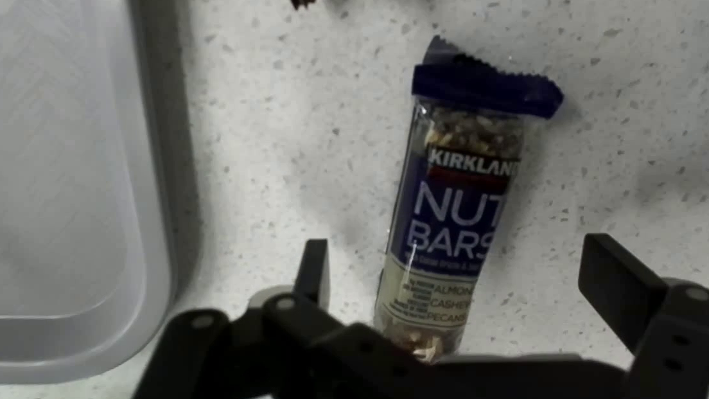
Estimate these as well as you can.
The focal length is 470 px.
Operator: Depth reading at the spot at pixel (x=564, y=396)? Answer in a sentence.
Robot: I'd say 3.2 inches.
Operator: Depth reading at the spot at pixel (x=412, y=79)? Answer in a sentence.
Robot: I'd say 6.0 inches.
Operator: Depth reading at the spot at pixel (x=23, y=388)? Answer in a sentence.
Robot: I'd say 8.1 inches.
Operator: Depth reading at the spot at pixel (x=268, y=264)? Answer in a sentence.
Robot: I'd say 7.2 inches.
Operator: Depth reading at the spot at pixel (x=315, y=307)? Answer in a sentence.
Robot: I'd say 4.3 inches.
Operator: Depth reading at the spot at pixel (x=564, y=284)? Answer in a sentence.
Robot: I'd say 7.5 inches.
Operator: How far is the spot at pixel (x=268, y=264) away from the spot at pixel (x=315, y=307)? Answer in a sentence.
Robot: My estimate is 3.0 inches.
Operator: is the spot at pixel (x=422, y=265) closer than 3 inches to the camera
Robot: no
